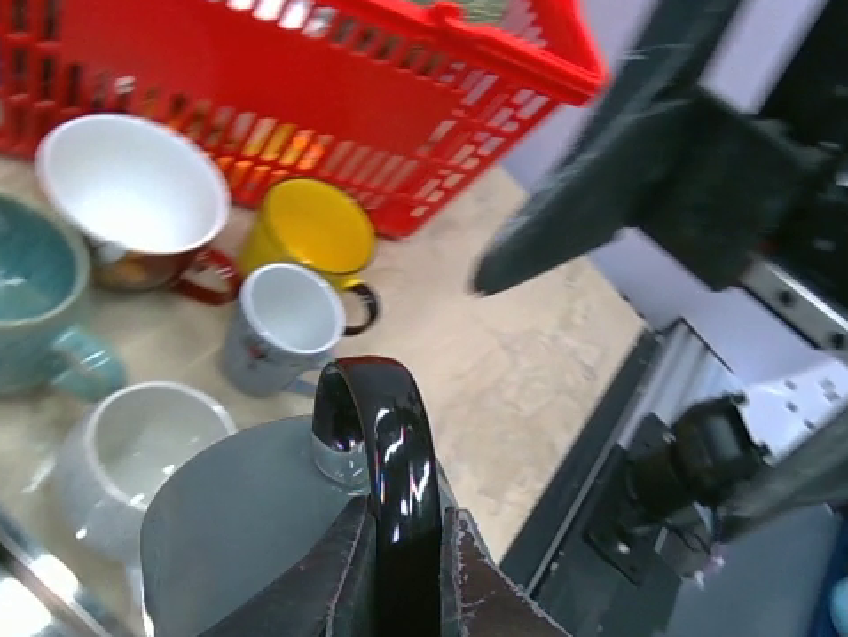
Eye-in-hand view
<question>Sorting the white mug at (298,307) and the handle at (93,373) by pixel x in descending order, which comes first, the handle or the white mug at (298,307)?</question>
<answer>the white mug</answer>
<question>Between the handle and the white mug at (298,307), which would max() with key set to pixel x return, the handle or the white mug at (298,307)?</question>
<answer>the white mug</answer>
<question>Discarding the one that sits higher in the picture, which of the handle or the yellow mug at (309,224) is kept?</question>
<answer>the handle</answer>
